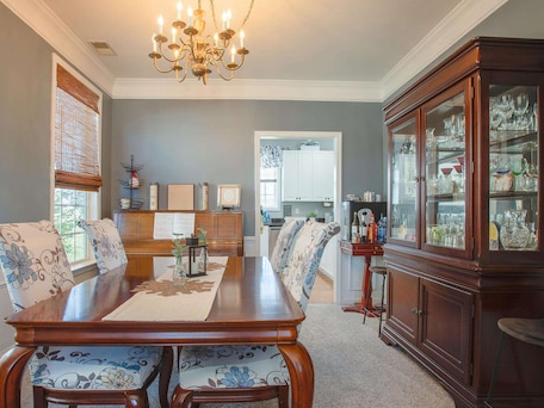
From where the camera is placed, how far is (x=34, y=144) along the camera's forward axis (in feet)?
8.22

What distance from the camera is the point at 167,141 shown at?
3967 mm

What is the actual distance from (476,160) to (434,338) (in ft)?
3.81

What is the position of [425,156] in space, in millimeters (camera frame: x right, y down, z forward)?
(1087, -332, 2425)

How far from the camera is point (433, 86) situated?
2.25 metres

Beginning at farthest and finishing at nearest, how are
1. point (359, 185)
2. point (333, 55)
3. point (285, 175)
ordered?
1. point (285, 175)
2. point (359, 185)
3. point (333, 55)

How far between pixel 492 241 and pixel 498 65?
960mm

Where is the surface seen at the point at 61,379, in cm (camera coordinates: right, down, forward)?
(-85, 71, 126)

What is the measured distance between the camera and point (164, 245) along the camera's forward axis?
3553 mm

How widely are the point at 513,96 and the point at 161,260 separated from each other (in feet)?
8.19

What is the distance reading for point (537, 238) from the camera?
187cm

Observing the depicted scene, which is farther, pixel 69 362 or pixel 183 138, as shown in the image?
pixel 183 138

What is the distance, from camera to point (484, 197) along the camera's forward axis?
187cm

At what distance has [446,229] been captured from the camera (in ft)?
7.26

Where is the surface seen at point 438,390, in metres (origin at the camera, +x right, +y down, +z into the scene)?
(1.05, 1.18, 2.10)

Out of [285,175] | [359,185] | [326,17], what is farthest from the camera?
[285,175]

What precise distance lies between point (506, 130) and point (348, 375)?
182 cm

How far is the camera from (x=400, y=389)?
6.89 feet

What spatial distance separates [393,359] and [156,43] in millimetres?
2727

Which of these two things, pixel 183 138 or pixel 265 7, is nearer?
pixel 265 7

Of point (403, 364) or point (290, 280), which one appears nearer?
point (290, 280)

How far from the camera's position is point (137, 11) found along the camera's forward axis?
257cm

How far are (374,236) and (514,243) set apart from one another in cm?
188
